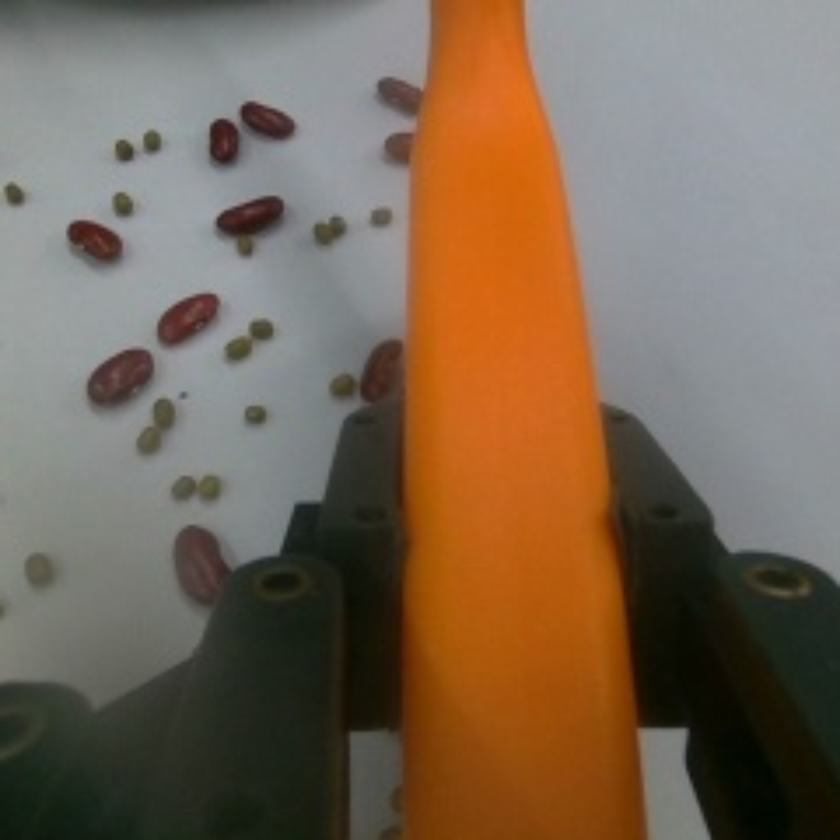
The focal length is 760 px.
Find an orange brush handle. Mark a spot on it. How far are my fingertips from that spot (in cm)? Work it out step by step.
Where the fingertips would meet: at (478, 476), depth ≈ 11.2 cm
Orange brush handle: at (519, 708), depth ≈ 7.1 cm
Ahead = object depth − fingertip depth = 7.1 − 11.2 = -4.1 cm
Right of the fingertips ≈ 0.1 cm
Down from the fingertips ≈ 1.9 cm
Total distance = √(ahead² + right² + down²) = √((-4.1)² + 0.1² + 1.9²) = 4.5 cm
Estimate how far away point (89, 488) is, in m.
0.145
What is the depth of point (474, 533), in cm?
8.0
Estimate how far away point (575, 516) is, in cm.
8.0
